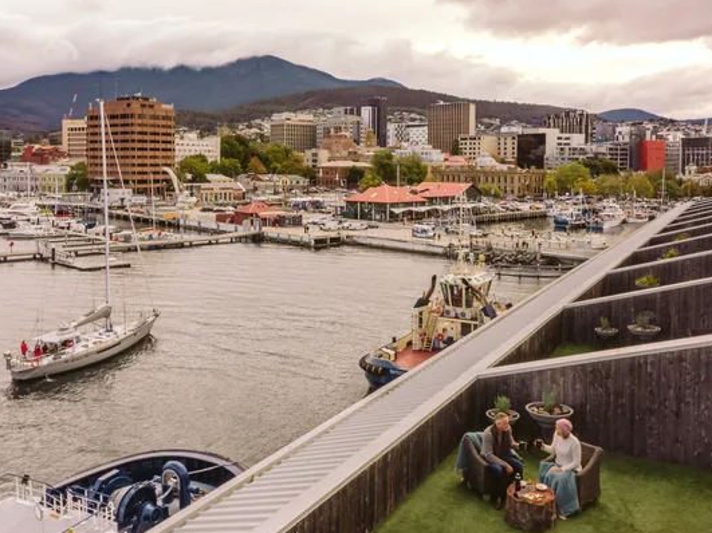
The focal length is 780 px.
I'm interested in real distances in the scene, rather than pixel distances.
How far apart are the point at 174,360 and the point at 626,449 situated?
20.8 metres

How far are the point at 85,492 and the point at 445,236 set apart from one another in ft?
183

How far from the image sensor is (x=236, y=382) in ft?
82.2

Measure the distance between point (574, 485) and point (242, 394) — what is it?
17046mm

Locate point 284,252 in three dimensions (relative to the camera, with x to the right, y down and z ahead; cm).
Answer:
(-568, -112, 6197)

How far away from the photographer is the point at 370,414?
36.0 feet

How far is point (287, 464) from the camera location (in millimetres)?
9202

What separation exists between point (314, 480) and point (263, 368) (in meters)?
18.7

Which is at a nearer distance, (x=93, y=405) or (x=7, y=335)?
(x=93, y=405)

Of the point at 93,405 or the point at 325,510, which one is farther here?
the point at 93,405

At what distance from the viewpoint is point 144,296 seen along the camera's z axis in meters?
41.0

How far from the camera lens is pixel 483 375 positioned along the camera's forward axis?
10.5 meters

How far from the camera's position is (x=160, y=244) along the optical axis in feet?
213

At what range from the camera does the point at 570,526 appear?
762 centimetres

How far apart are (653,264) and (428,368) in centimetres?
862

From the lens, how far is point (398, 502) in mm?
8310

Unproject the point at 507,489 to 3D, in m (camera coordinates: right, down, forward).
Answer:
(1.56, 2.29, 7.97)

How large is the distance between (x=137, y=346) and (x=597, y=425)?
2300cm

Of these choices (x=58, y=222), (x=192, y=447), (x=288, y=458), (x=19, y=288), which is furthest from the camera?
(x=58, y=222)

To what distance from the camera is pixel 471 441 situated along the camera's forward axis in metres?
8.58

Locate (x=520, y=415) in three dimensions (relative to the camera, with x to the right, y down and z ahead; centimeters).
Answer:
(215, 195, 1012)

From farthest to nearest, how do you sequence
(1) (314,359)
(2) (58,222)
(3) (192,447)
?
(2) (58,222) → (1) (314,359) → (3) (192,447)

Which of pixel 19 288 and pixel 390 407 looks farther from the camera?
pixel 19 288
